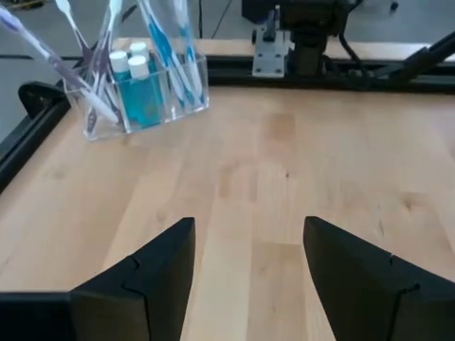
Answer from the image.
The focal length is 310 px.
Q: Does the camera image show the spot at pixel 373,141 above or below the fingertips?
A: above
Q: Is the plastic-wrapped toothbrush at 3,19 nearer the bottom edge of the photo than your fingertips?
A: no
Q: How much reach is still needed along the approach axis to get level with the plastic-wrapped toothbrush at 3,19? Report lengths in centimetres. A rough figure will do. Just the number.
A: 27
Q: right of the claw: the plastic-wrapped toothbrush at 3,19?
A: no
